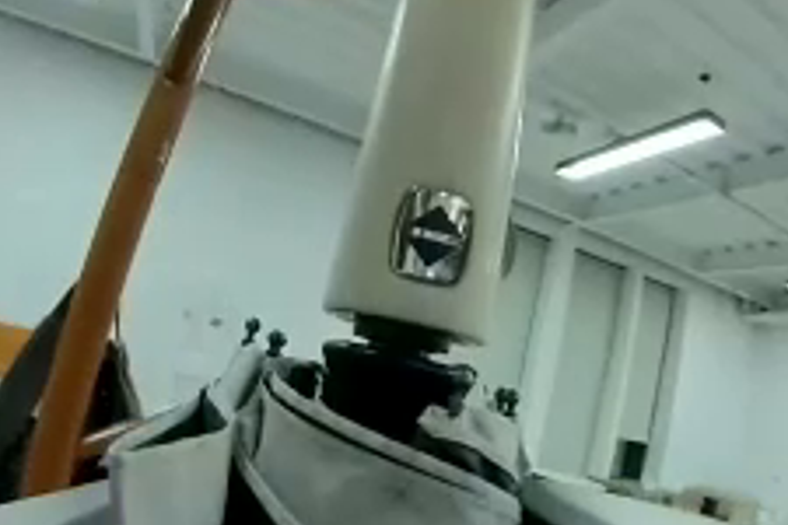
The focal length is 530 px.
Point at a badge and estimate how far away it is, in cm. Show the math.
Pixel: (429, 236)
Endpoints: (426, 281), (438, 191)
Apparent span = sqrt((438 - 426)^2 + (281 - 191)^2) = 91 px
Real span: about 1.9 cm
Distance from the camera = focal length * real span / apparent span = 530 * 1.9 / 91 = 11.1 cm
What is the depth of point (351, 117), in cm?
374.1
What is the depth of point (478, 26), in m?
0.114
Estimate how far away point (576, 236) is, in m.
4.374
